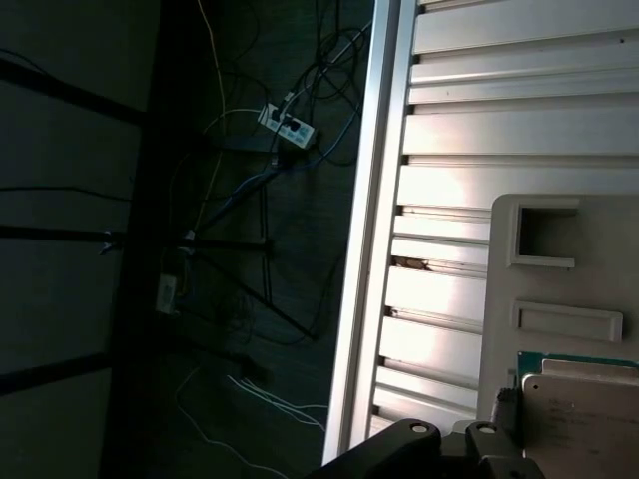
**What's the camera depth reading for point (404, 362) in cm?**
That's 26.8cm.

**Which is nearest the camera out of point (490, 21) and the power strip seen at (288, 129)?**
It's point (490, 21).

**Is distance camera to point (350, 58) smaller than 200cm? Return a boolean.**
true

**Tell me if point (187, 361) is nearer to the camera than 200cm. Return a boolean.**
true

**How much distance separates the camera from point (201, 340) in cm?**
About 118.8cm from the camera.

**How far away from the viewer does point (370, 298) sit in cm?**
27.9cm from the camera.

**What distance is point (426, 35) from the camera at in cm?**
Close to 27.5cm.

